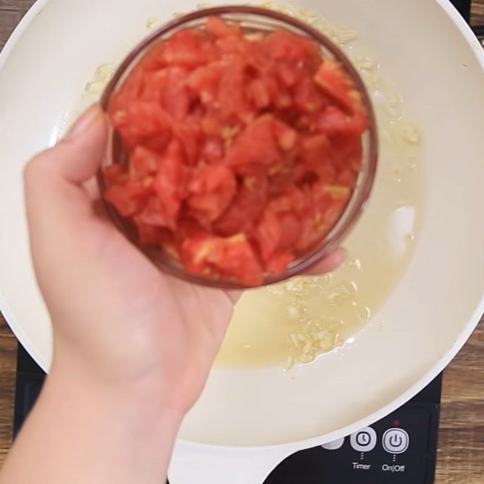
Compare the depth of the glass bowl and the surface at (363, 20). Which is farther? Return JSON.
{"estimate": "surface at (363, 20)"}
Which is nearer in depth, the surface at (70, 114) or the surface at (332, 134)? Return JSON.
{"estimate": "surface at (332, 134)"}
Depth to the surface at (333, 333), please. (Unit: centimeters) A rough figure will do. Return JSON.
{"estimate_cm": 52}
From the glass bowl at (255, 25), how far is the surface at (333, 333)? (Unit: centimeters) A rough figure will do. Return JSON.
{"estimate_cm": 18}
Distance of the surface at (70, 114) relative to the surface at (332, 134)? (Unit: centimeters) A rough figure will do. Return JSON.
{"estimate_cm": 20}
